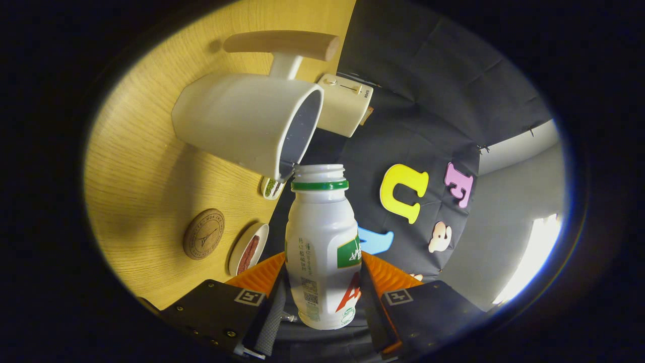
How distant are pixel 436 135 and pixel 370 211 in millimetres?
604

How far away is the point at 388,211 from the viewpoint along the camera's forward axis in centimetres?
68.1

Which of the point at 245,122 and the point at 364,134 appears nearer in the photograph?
the point at 245,122

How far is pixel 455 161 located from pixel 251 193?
0.999 metres

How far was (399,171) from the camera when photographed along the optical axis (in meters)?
0.687

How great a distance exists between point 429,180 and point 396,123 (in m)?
0.357

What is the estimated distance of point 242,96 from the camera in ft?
0.207

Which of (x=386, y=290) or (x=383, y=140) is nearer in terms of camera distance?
(x=386, y=290)

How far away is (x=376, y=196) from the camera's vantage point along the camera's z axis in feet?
2.223

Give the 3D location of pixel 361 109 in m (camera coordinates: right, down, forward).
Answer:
(0.090, -0.222, 0.359)

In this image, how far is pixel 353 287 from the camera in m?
0.097

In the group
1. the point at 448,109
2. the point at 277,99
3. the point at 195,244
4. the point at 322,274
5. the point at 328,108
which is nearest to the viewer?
the point at 277,99

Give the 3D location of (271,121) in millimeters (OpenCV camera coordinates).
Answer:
(-24, -34, 66)

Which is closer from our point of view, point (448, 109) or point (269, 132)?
point (269, 132)

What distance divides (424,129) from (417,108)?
14.6cm

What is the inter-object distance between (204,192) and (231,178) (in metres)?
0.057

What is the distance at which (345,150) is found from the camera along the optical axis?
67.2cm

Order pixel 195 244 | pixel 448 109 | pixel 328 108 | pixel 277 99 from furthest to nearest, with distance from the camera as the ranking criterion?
pixel 448 109, pixel 328 108, pixel 195 244, pixel 277 99

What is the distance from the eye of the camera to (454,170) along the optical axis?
711 millimetres

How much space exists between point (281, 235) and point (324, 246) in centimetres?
61.1

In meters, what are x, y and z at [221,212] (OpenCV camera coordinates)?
(-0.150, 0.041, 0.204)

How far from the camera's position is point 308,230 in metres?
0.088

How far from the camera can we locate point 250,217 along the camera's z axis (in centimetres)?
33.6
